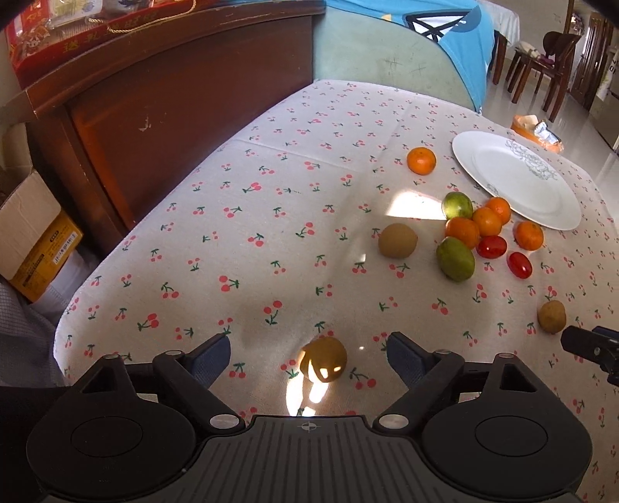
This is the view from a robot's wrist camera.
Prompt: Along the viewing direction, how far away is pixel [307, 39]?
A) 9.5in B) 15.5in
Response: B)

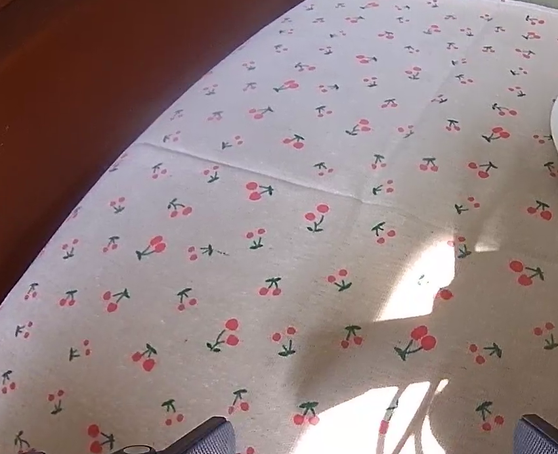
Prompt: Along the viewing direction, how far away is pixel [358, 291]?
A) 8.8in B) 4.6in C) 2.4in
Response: A)

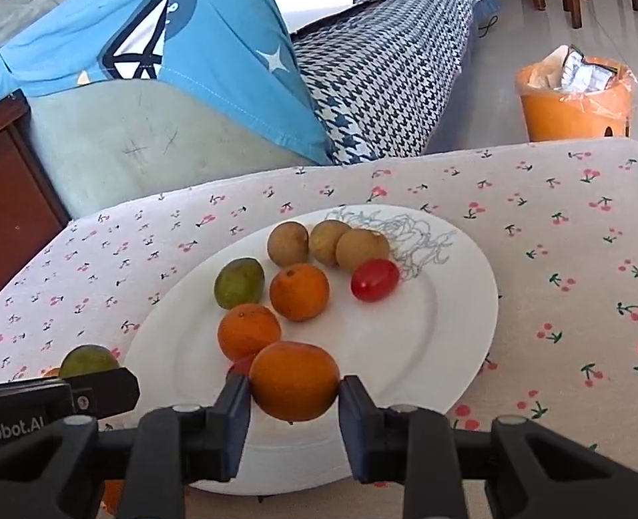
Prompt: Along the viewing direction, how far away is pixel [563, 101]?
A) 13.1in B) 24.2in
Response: B)

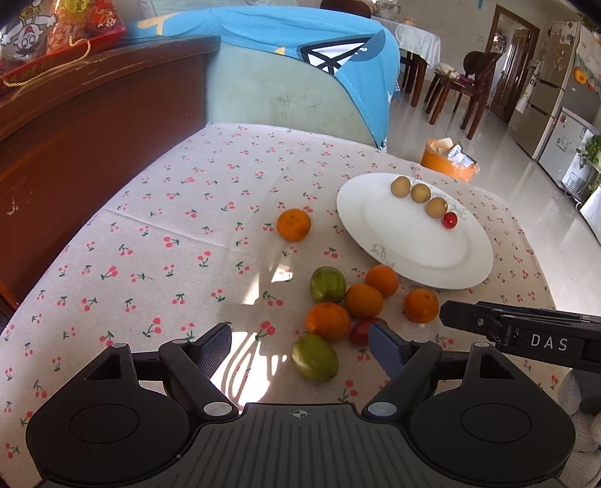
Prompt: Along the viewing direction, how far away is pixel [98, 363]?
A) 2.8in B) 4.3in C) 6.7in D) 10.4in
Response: A)

